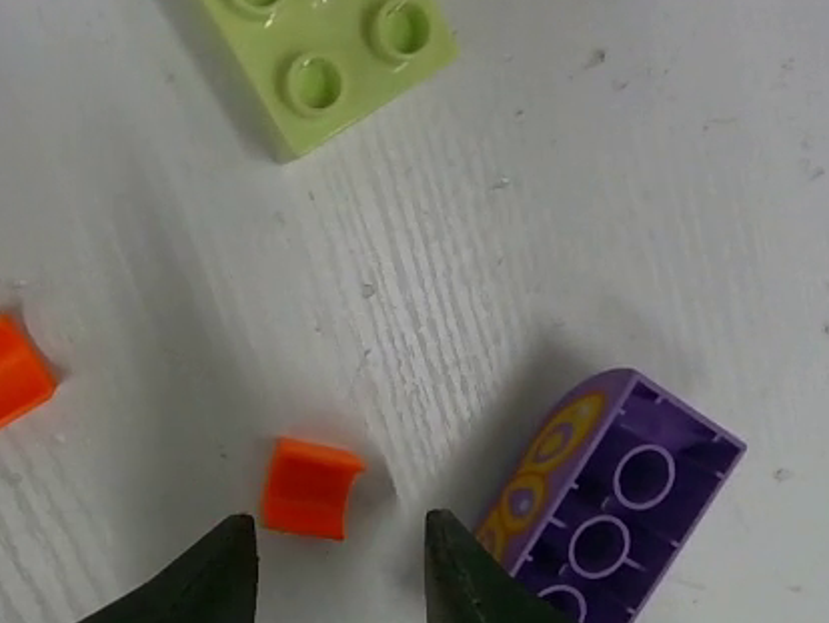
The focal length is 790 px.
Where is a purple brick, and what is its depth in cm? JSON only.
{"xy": [625, 467], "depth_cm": 15.3}
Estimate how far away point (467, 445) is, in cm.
16.4
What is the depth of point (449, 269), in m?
0.153
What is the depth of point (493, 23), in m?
0.142
